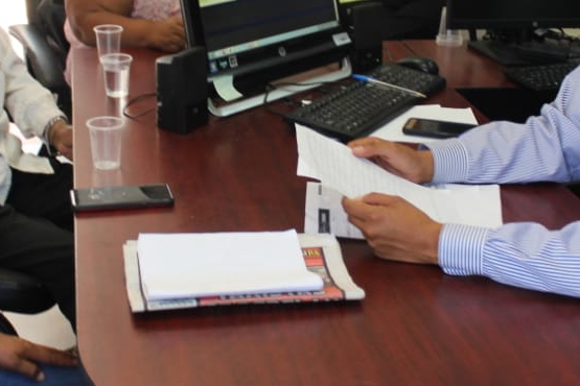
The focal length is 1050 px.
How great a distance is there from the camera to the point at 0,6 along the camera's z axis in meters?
5.69

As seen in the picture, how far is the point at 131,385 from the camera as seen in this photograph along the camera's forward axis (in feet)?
3.97

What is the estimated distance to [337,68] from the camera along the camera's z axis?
98.6 inches

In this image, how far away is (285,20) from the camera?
7.59 ft

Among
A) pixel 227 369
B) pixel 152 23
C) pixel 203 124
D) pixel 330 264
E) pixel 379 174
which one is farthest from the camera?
pixel 152 23

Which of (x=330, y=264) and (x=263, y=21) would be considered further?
(x=263, y=21)

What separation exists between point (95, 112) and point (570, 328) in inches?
46.0

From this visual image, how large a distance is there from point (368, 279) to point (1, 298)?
69cm

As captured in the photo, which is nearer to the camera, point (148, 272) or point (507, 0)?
point (148, 272)

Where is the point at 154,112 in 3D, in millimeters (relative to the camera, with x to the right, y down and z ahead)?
(-284, -170, 2184)

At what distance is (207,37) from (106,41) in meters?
0.41

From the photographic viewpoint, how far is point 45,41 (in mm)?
3102

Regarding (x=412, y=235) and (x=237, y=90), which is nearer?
(x=412, y=235)

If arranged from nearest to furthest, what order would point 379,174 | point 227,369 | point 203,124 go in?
point 227,369, point 379,174, point 203,124

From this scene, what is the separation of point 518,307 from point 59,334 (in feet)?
5.47

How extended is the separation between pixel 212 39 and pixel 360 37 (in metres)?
0.47

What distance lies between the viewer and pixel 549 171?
1.92 m

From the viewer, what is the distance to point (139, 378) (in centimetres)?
122

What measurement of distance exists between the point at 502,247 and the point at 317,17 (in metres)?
1.07

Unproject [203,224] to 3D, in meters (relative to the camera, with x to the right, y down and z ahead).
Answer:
(-0.13, 0.05, 1.63)

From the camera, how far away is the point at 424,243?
1.52 m

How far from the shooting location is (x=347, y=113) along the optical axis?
6.96 feet

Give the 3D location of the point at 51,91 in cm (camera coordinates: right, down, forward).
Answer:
(-68, -29, 298)
